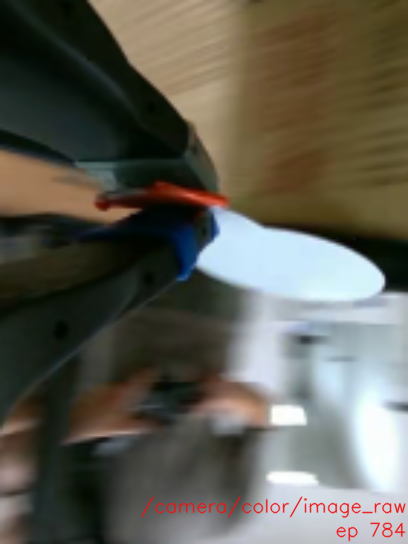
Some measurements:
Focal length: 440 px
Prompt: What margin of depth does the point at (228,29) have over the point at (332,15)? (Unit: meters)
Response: Estimated 0.053 m.

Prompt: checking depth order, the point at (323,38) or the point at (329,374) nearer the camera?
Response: I'd say the point at (323,38).

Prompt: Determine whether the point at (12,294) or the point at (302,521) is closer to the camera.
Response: The nearer one is the point at (12,294).

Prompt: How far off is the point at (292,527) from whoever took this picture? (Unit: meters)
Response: That's 2.277 m.

